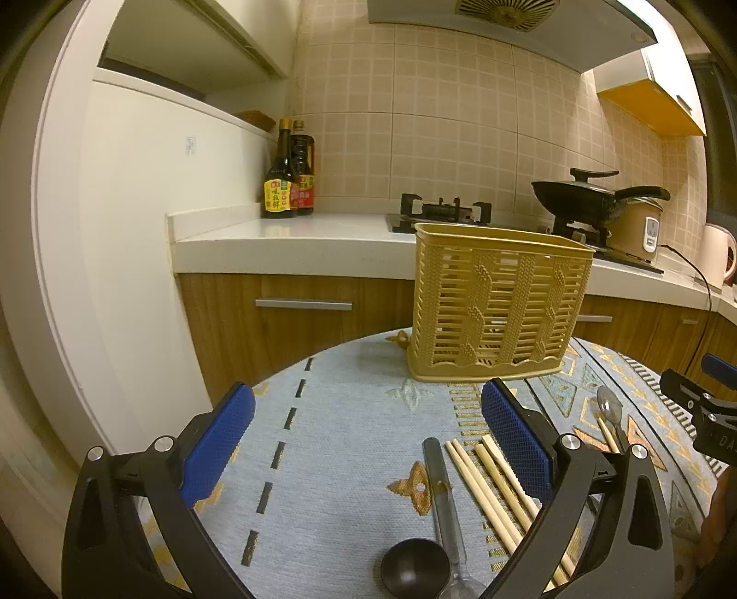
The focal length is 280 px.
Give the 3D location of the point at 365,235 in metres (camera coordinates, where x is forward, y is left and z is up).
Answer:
(0.390, 0.004, 0.098)

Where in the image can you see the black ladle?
(415, 569)

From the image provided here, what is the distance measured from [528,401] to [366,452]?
6.47 inches

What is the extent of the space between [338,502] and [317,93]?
1.047m

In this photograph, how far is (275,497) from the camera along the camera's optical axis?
15.1 centimetres

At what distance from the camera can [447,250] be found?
222 mm

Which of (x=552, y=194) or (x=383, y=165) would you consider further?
(x=383, y=165)

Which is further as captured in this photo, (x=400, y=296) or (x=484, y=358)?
(x=400, y=296)

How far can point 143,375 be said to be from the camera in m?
0.305

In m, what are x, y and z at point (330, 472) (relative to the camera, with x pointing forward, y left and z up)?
(0.176, 0.027, -0.118)

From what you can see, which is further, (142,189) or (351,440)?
(142,189)

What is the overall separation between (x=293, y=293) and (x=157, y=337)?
0.230 metres

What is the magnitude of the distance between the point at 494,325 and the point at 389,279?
16.8 centimetres

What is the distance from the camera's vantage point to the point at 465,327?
0.816 feet

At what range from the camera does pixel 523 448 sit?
69mm

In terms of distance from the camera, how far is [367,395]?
0.841ft

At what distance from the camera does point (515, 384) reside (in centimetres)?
26.1

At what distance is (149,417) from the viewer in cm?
30.6
